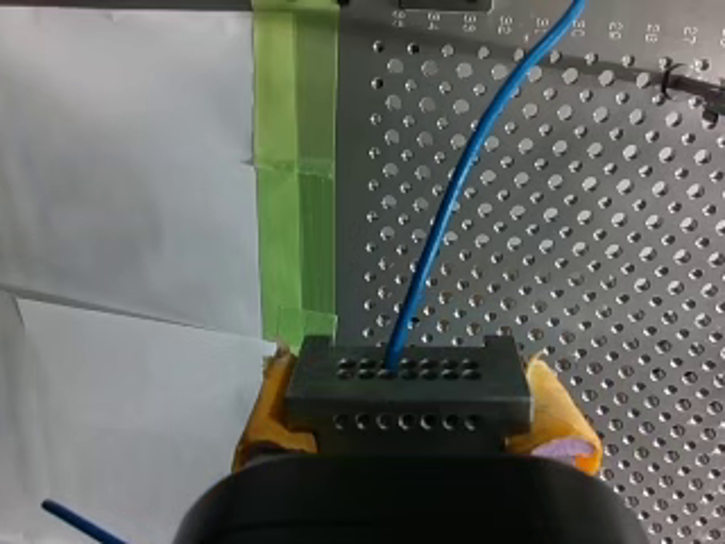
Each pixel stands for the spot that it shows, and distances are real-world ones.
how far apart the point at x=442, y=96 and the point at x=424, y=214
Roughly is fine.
7 cm
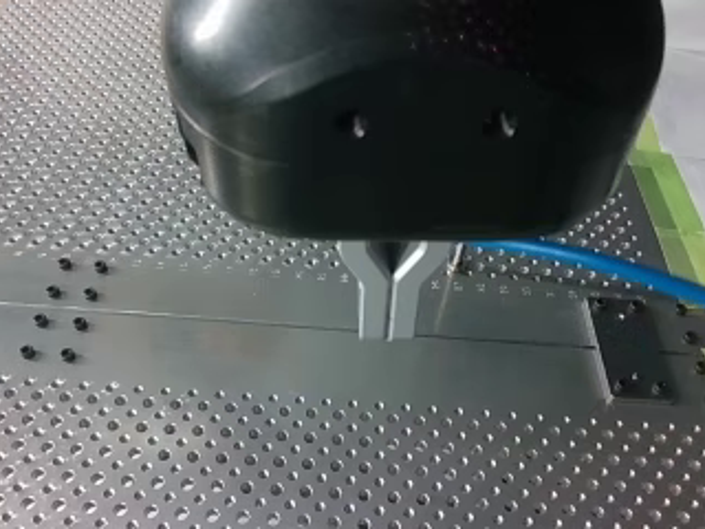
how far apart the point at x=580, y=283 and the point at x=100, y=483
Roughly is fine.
42 cm
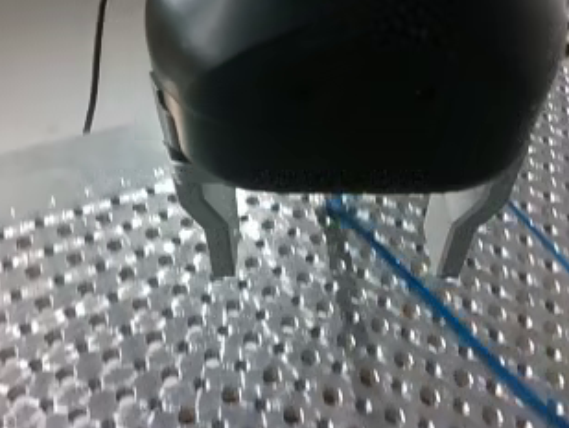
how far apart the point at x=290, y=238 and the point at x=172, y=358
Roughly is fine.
9 cm
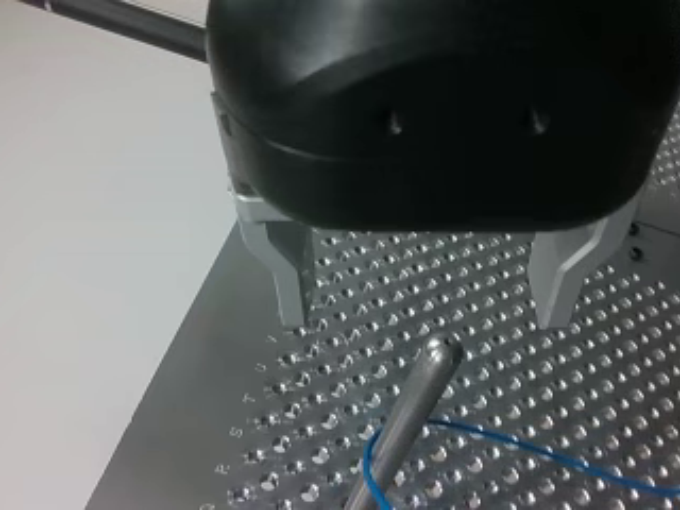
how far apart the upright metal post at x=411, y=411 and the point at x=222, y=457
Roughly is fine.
14 cm
